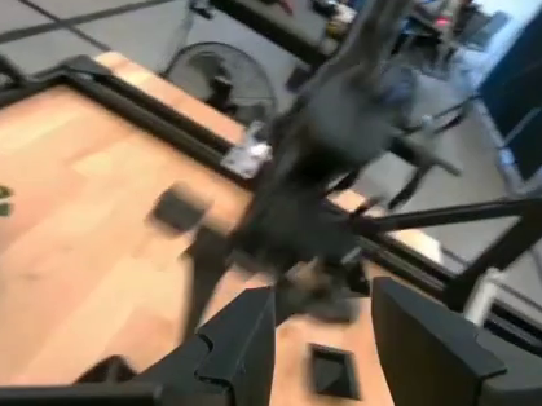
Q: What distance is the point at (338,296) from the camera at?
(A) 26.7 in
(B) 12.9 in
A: (B) 12.9 in
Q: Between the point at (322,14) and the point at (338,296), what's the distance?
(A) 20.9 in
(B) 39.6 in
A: (B) 39.6 in
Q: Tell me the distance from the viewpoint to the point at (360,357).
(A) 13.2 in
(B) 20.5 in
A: (B) 20.5 in
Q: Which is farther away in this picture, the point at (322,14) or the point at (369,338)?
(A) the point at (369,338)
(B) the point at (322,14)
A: (B) the point at (322,14)
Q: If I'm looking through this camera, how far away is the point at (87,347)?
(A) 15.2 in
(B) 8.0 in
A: (A) 15.2 in
